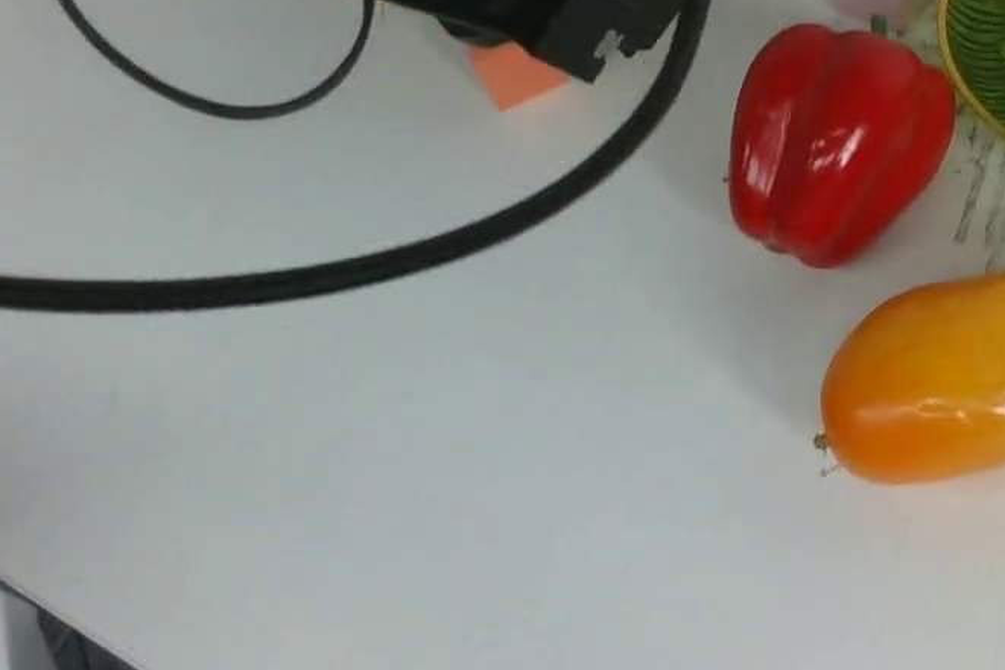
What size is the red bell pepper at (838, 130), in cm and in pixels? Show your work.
True size ≈ 8.5 cm
Edges: (787, 252), (879, 37)
Apparent size = sqrt((879 - 787)^2 + (252 - 37)^2) = 234 px
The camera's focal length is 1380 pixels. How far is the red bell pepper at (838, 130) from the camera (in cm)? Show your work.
Depth = focal length * true size / apparent size = 1380 * 8.5 / 234 = 50.1 cm
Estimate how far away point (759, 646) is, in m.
0.465
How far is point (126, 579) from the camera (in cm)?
55.4
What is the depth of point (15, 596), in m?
0.578
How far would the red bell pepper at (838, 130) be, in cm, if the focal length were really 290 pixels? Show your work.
Depth = focal length * true size / apparent size = 290 * 8.5 / 234 = 10.5 cm
